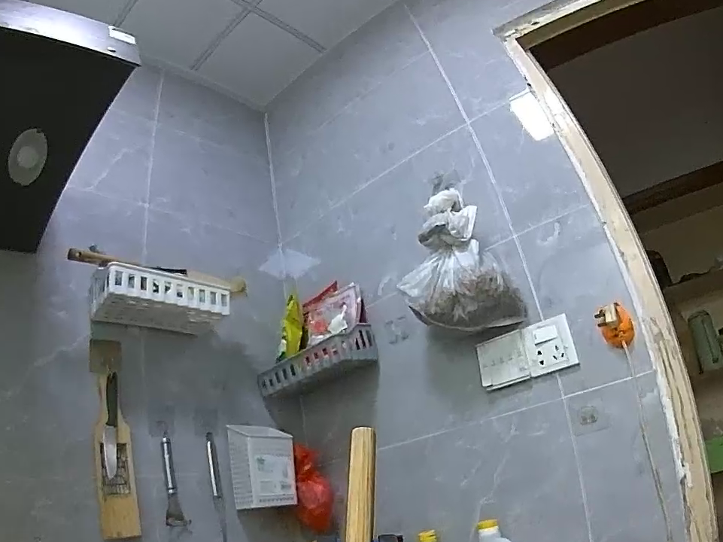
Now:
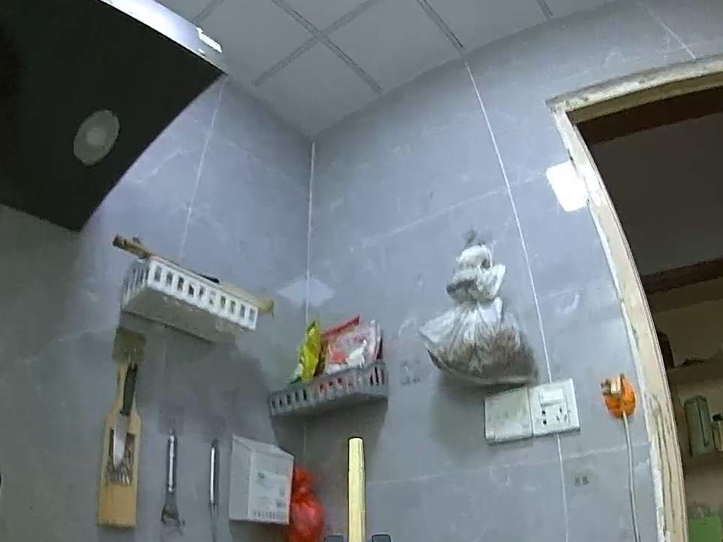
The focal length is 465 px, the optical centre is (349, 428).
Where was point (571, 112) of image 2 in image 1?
[521, 38]
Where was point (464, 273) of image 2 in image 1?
[434, 220]
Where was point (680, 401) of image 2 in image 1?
[683, 319]
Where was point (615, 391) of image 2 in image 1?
[610, 320]
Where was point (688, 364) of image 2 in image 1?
[685, 280]
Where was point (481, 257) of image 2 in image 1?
[449, 201]
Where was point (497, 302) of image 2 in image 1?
[473, 245]
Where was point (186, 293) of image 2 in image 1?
[151, 291]
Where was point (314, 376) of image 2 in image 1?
[300, 349]
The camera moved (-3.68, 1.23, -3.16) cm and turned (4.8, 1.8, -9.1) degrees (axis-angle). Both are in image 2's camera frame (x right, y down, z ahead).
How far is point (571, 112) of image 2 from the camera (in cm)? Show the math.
Match in image 1: (521, 38)
Lens distortion: too large to triangulate
Estimated depth ≈ 80.0 cm
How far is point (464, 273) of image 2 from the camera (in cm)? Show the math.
Match in image 1: (434, 220)
Lens distortion: too large to triangulate
Estimated depth ≈ 79.9 cm
